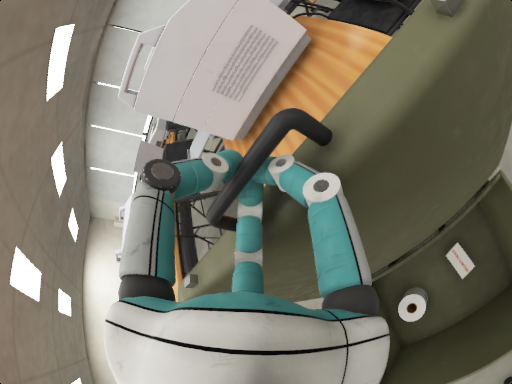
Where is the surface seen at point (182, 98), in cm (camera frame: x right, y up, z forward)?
(-14.0, 17.9, 31.9)

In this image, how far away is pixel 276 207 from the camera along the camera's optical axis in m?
0.132

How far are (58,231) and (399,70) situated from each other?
18.346 feet

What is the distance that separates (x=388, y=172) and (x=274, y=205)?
0.270 ft

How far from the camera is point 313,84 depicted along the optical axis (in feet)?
0.986

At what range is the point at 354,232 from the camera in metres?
0.060

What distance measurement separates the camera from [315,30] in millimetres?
306

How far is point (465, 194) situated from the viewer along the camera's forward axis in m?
0.194

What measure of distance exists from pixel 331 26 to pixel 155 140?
1.668m

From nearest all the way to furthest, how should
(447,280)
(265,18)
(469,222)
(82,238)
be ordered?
(265,18), (469,222), (447,280), (82,238)

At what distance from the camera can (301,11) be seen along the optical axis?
1454mm

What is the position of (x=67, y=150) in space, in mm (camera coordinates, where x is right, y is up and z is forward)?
(-4418, 973, 2878)

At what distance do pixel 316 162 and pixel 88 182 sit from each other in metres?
7.628

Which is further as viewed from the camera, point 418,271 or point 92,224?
point 92,224

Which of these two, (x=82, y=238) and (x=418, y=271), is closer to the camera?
(x=418, y=271)

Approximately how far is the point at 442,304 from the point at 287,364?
0.948 meters

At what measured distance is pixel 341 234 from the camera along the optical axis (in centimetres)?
6.0

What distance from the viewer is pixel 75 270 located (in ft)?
12.771

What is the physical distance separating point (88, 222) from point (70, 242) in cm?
284.3

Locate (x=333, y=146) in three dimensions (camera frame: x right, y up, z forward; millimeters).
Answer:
(44, 26, 102)

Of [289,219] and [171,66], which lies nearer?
[289,219]

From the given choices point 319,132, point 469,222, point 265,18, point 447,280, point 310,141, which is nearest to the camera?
point 319,132

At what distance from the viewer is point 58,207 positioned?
276.3cm
